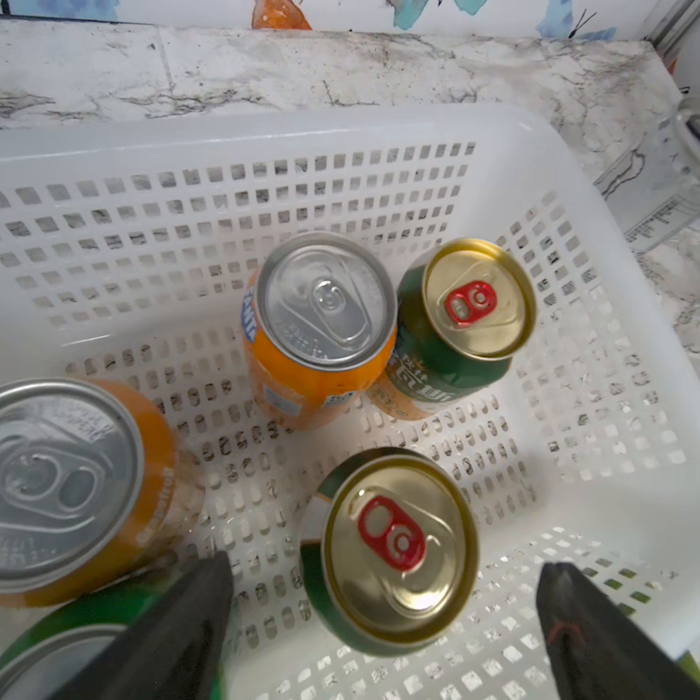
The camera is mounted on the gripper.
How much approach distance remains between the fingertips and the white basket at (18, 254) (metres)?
Around 0.114 metres
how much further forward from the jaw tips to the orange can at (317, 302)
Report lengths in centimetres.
Around 7.7 centimetres
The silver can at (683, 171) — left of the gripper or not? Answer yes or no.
No
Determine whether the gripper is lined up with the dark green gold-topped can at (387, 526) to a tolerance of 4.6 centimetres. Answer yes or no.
Yes
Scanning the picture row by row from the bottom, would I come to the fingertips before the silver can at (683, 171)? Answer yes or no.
Yes
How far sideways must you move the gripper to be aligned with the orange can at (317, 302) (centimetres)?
2.4 centimetres to the left
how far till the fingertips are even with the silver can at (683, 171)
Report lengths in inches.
Around 6.2 inches
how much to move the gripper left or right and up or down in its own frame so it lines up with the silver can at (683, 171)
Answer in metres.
0.153 metres to the right, then 0.077 metres up
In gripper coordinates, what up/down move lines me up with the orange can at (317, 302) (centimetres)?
3.9 centimetres up
